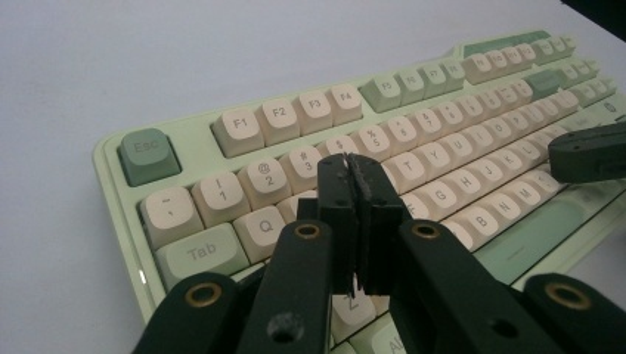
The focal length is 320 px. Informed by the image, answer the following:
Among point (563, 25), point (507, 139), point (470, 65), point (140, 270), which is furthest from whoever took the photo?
point (563, 25)

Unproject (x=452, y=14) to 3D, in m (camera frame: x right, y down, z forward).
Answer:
(0.148, -0.174, 0.339)

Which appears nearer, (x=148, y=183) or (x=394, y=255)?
(x=394, y=255)

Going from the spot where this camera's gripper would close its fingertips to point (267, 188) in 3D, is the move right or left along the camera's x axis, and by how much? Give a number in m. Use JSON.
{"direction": "left", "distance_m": 0.027}

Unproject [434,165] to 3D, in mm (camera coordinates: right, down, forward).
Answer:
(59, -6, 156)

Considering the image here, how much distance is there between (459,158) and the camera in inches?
6.46

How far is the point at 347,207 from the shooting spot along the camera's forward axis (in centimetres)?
7.7

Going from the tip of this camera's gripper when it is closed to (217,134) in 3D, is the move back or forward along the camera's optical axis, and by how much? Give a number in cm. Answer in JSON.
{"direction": "forward", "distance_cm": 2.6}

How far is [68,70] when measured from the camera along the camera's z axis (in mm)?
182

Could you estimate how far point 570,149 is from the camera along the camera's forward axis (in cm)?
16.1

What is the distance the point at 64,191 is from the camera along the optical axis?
14.2 centimetres

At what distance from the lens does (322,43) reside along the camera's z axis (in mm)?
253

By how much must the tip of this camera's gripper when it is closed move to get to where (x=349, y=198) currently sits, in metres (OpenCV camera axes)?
(-0.001, 0.003, -0.031)

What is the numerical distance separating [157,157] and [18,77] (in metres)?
0.124

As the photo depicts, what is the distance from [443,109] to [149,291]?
0.162 m

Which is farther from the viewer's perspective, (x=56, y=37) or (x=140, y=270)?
(x=56, y=37)

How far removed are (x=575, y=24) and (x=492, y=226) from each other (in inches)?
16.44

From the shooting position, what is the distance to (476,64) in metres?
0.207

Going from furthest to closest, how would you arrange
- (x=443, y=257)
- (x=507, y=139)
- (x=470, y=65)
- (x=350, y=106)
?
(x=470, y=65)
(x=507, y=139)
(x=350, y=106)
(x=443, y=257)

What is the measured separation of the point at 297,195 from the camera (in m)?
0.129

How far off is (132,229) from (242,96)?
114 millimetres

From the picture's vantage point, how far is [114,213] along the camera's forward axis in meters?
0.113

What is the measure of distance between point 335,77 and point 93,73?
15.2cm

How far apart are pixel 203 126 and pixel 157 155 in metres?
0.028

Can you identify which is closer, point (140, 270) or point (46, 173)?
point (140, 270)

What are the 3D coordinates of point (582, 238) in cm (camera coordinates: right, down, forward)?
(13.6, 3.1, 16.0)

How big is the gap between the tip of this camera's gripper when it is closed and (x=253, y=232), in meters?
0.036
